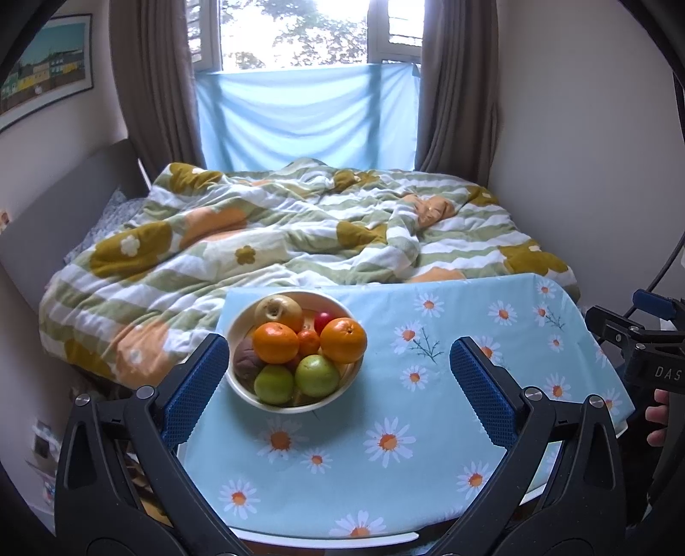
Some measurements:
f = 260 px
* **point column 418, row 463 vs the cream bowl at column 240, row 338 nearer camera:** point column 418, row 463
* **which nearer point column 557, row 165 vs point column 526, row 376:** point column 526, row 376
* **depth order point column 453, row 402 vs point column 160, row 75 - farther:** point column 160, row 75
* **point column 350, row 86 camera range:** 125.9 cm
